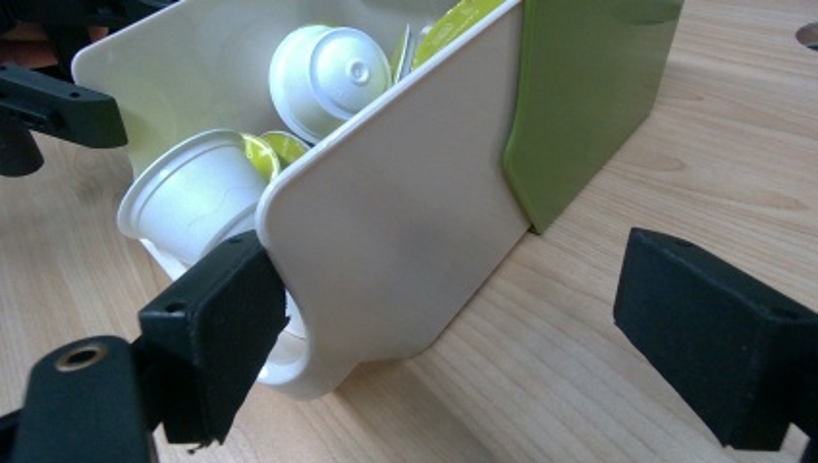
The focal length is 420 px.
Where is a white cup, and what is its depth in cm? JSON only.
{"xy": [191, 197], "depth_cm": 15.7}
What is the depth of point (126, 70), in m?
0.16
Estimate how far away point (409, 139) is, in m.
0.09
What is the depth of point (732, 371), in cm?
6.5
